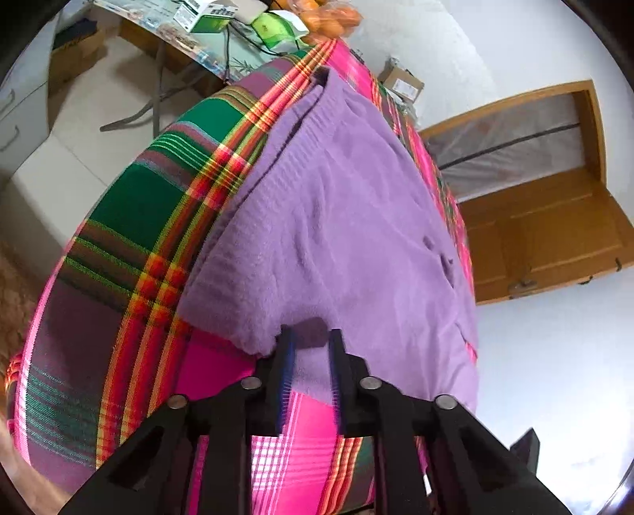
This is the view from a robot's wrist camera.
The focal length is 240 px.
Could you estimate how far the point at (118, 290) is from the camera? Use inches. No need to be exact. about 3 inches
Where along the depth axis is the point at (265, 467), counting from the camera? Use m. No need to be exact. about 0.10 meters
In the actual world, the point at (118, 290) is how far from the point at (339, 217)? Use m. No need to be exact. about 0.14 meters
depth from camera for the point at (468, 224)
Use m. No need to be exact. about 1.60 meters
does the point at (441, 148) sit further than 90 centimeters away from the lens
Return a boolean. true
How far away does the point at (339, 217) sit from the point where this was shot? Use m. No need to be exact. about 0.17 meters
